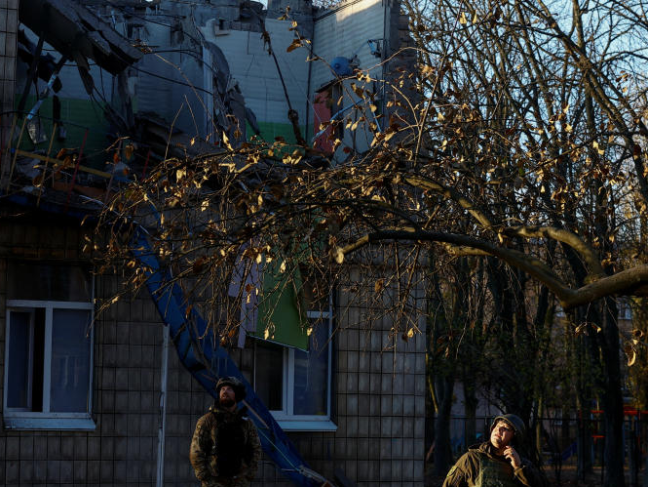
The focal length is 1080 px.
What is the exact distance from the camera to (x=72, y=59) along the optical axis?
13.3 metres

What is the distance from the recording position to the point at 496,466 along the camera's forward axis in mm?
7019

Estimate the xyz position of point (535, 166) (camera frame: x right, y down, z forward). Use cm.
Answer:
(183, -67, 930)

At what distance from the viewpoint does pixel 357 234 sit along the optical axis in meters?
9.35

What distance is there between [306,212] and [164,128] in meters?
6.20

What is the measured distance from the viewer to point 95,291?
12.8m

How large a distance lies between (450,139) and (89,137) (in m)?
6.46

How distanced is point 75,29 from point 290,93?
399cm

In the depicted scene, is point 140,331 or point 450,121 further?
point 140,331

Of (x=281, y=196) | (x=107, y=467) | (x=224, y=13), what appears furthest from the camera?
(x=224, y=13)

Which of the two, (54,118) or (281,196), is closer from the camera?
(281,196)

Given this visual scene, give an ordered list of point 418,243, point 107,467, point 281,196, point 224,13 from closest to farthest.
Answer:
point 281,196, point 418,243, point 107,467, point 224,13

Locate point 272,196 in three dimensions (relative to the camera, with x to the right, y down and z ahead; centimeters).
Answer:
(-40, -36, 833)

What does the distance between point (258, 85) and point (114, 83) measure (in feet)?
7.64

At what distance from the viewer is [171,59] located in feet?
49.3

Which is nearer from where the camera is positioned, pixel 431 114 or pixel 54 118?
pixel 431 114

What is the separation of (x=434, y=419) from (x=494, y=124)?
18.3m

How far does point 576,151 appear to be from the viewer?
376 inches

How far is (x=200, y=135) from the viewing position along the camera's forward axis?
1400 centimetres

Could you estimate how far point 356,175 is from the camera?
852 centimetres

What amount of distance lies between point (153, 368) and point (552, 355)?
865cm

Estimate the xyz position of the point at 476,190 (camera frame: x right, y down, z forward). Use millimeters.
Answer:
(1390, -482, 9858)

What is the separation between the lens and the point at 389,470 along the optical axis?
1382cm
